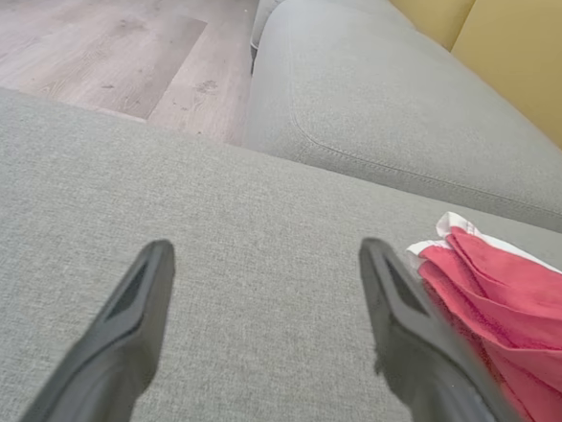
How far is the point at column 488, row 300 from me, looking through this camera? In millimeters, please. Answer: ~246mm
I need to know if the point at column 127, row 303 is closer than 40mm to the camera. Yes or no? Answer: no
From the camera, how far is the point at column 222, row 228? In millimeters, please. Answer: ~302mm
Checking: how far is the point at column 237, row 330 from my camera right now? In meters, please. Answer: ~0.237m
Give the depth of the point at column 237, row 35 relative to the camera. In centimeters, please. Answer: ~224.0cm
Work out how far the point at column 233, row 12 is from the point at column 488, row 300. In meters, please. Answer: ~2.652m
